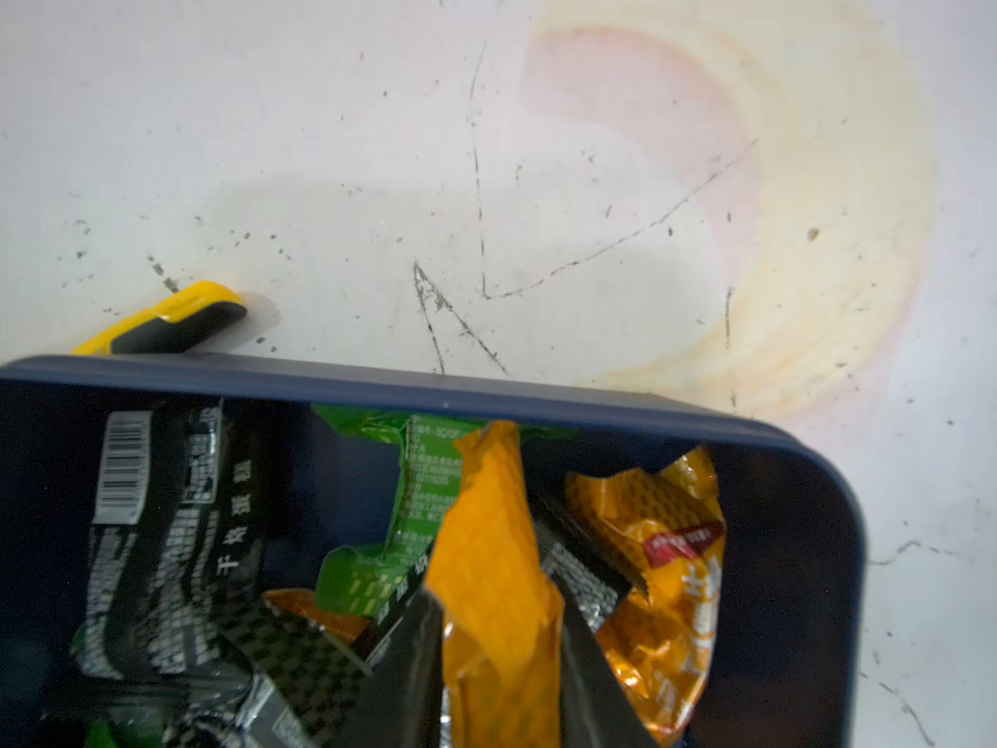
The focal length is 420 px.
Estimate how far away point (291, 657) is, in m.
0.094
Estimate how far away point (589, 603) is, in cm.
10.2
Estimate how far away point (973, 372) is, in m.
0.142
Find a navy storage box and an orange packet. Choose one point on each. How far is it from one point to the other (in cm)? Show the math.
Navy storage box: at (4, 440), depth ≈ 9.2 cm
Orange packet: at (490, 585), depth ≈ 7.1 cm
Gap across the image ≈ 10.9 cm
Depth gap = 9.2 − 7.1 = 2.1 cm
Straight-line distance = √(gap across the image² + depth gap²) = √(10.9² + 2.1²) = 11.1 cm
